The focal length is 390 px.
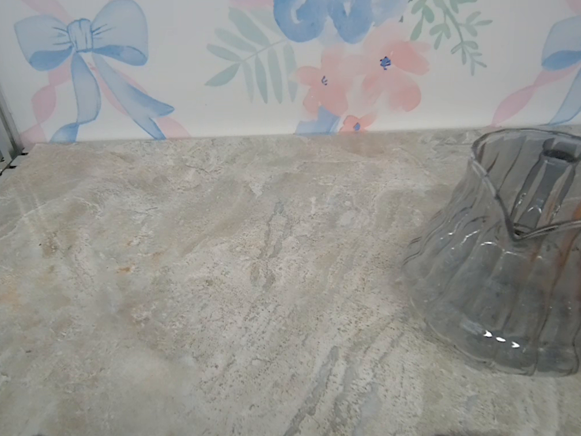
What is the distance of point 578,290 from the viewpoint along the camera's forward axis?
19.4 centimetres

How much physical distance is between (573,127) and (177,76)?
441mm

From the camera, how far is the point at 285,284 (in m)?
0.27

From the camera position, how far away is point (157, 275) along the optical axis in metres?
0.27

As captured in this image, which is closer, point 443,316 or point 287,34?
point 443,316

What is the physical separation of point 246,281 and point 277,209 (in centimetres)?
8.4

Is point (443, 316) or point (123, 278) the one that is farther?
point (123, 278)

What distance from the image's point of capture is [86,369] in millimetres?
209

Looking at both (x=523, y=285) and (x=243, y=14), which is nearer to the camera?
(x=523, y=285)

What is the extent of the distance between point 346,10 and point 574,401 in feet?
1.20

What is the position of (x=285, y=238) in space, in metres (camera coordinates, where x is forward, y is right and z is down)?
(0.306, -0.006, 0.016)

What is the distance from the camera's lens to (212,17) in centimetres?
40.9

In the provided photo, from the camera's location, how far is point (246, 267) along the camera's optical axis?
27.9 cm

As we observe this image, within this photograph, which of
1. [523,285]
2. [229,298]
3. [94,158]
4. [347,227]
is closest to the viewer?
[523,285]

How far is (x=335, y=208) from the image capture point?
1.114ft

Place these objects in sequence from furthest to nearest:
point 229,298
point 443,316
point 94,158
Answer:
point 94,158
point 229,298
point 443,316

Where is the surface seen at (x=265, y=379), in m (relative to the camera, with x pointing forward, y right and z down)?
(0.212, -0.015, 0.084)

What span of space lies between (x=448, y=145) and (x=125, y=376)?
37.0cm

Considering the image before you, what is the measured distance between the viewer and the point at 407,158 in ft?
1.33

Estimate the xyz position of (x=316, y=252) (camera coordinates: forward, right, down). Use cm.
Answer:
(29.4, 1.7, 2.5)

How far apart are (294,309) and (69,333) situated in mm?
144

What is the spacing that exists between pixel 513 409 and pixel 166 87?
41.6 centimetres

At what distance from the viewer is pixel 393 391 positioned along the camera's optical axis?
212 mm
